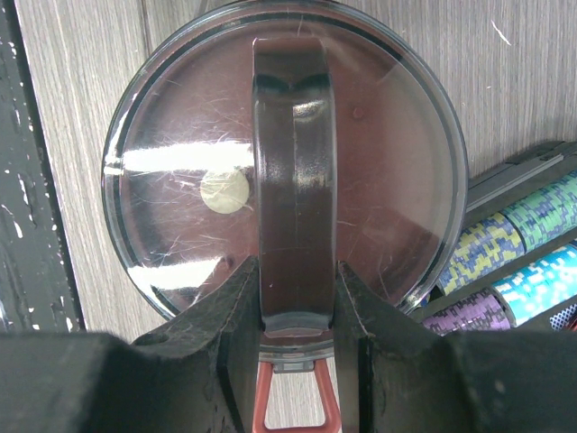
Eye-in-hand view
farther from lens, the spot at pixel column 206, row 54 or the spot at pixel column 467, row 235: The spot at pixel column 467, row 235.
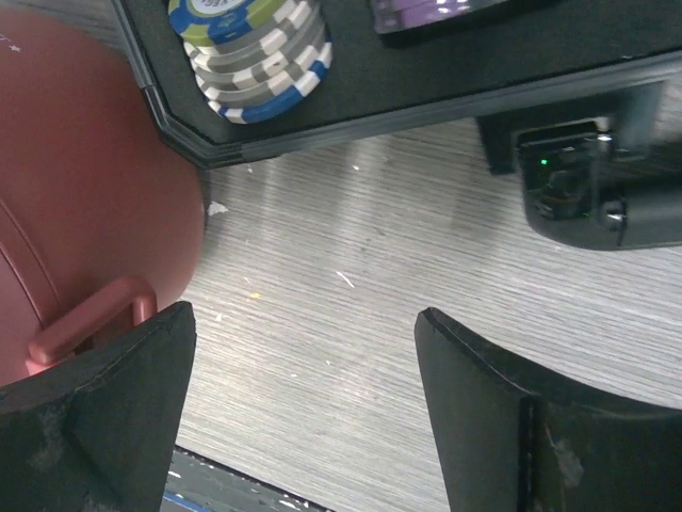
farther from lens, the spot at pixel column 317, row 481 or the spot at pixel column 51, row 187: The spot at pixel column 317, row 481.
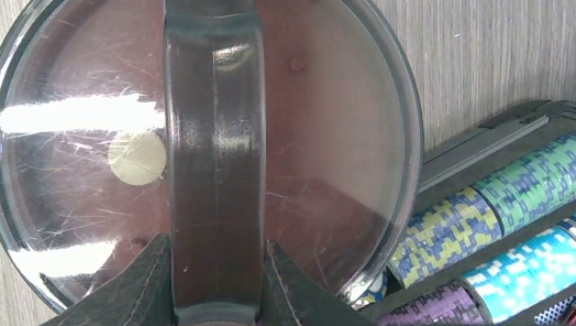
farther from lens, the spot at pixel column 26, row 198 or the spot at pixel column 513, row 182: The spot at pixel column 513, row 182.
